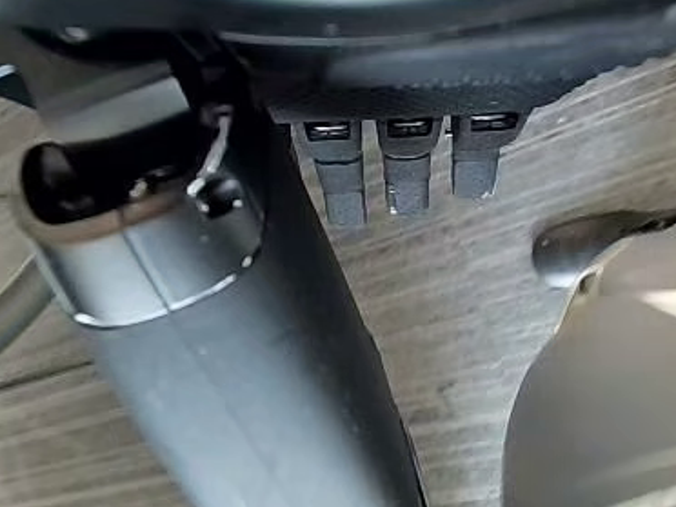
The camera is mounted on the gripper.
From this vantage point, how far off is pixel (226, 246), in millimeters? 61
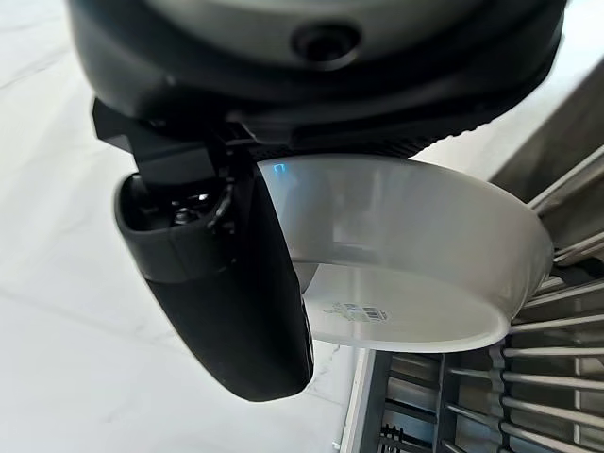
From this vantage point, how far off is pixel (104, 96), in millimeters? 51
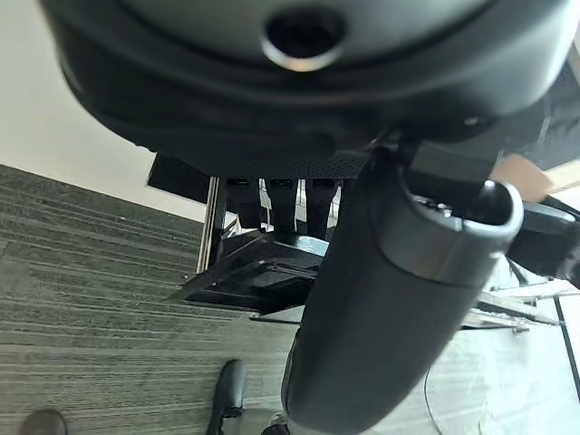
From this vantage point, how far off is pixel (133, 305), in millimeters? 580
